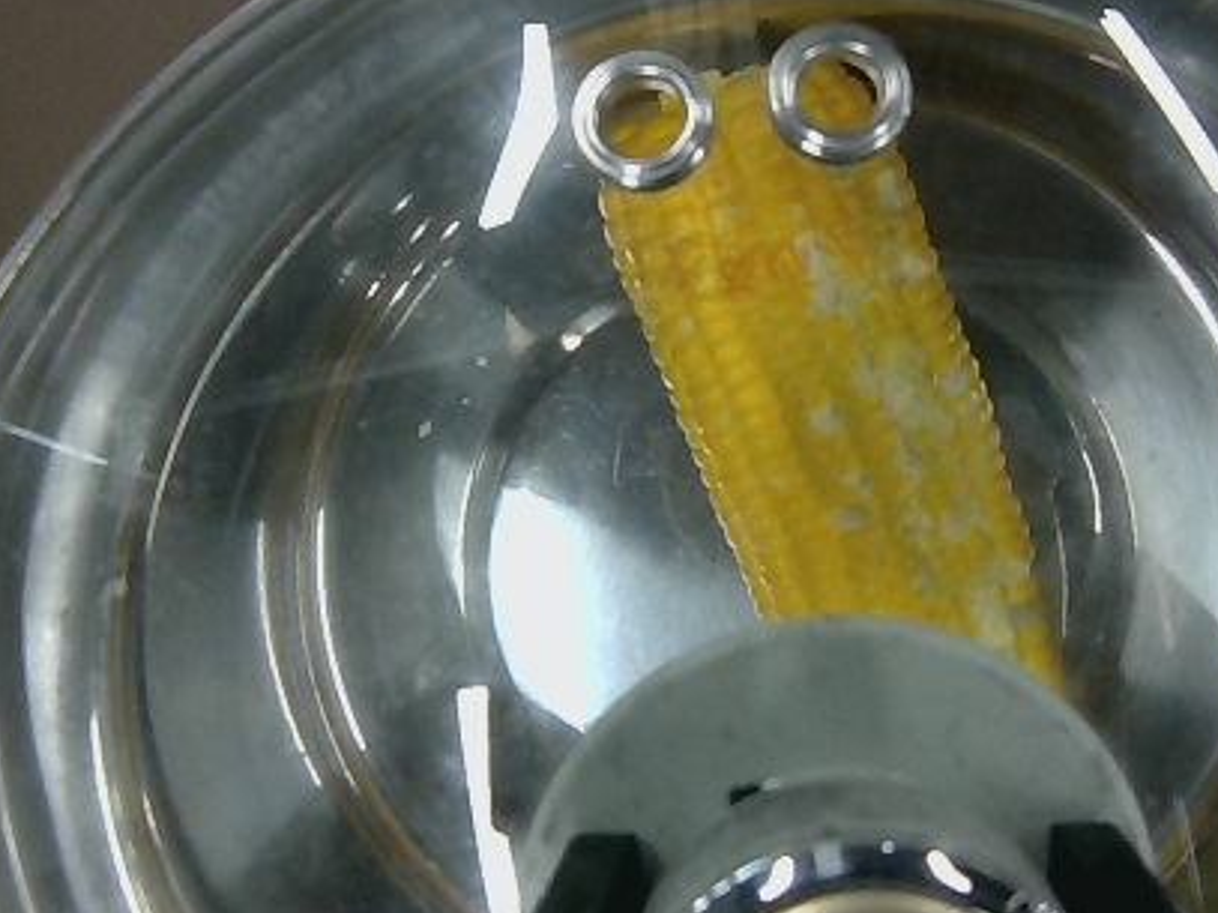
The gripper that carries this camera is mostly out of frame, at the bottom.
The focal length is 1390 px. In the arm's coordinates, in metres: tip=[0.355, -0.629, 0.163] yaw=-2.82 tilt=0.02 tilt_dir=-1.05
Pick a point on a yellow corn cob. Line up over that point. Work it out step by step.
Yellow corn cob: at (785, 291)
Spot straight below the gripper: (838, 899)
Offset right in the picture ≈ -0.003 m
Offset up in the picture ≈ 0.070 m
Picture right, in the arm's axes = (cos(yaw), sin(yaw)) = (cos(-2.82), sin(-2.82)) = (-0.949, -0.316)
Picture up, in the arm's axes = (-sin(yaw), cos(yaw)) = (0.316, -0.949)
Move = offset right · picture right + offset up · picture up = -0.003 · (-0.949, -0.316) + 0.070 · (0.316, -0.949) = (0.025, -0.065) m
Target = tip + move = (0.355, -0.629) + (0.025, -0.065) = (0.380, -0.694) m
Distance to move = √(0.025² + (-0.065)²) = 0.070 m
Already lined up (within 0.02 m)? 0.070 ≥ 0.02, so no
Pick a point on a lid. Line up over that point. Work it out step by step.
Lid: at (300, 510)
Spot straight below the gripper: (838, 899)
Offset right in the picture ≈ -0.090 m
Offset up in the picture ≈ 0.032 m
Picture right, in the arm's axes = (cos(yaw), sin(yaw)) = (cos(-2.82), sin(-2.82)) = (-0.949, -0.316)
Picture up, in the arm's axes = (-sin(yaw), cos(yaw)) = (0.316, -0.949)
Move = offset right · picture right + offset up · picture up = -0.090 · (-0.949, -0.316) + 0.032 · (0.316, -0.949) = (0.096, -0.002) m
Target = tip + move = (0.355, -0.629) + (0.096, -0.002) = (0.451, -0.631) m
Distance to move = √(0.096² + (-0.002)²) = 0.096 m
Already lined up (within 0.02 m)? 0.096 ≥ 0.02, so no
